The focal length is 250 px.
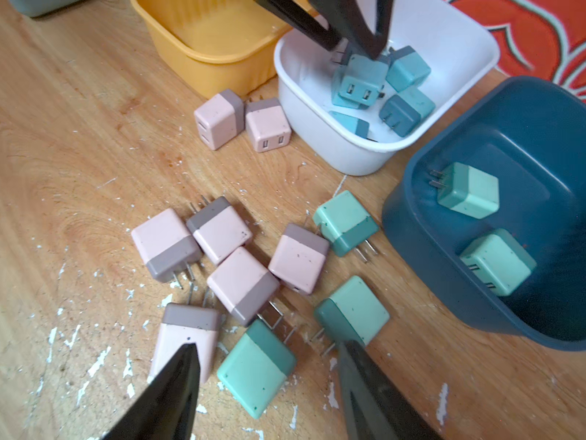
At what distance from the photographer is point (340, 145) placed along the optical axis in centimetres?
23.2

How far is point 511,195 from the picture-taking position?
0.305 metres

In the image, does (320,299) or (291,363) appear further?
(320,299)

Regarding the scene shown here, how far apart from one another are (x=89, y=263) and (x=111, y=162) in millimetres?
98

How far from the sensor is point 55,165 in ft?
0.735

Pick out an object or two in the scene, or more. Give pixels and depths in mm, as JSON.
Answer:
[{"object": "white bin", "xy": [324, 125], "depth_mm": 230}, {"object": "blue bin", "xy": [419, 235], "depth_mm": 201}, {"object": "tabletop", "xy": [39, 153], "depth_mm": 225}, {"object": "yellow bin", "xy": [214, 72], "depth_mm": 238}, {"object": "mint plug", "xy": [255, 367], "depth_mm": 172}, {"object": "plugs", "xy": [240, 283], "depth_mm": 189}]

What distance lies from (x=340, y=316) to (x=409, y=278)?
9.2 cm

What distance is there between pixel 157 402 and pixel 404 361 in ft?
0.694

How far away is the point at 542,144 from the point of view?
0.314 m

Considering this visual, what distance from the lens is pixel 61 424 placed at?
0.160m

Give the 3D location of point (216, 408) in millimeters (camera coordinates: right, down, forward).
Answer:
(-58, 131, 182)

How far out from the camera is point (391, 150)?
0.217 m

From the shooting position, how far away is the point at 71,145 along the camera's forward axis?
0.234 m

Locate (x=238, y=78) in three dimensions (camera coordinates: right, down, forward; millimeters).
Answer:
(-59, -141, 255)

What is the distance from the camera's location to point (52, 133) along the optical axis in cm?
23.5

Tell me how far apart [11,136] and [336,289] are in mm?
356

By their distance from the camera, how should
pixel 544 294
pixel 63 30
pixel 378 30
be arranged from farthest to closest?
pixel 63 30 → pixel 544 294 → pixel 378 30

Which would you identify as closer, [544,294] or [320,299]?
[320,299]
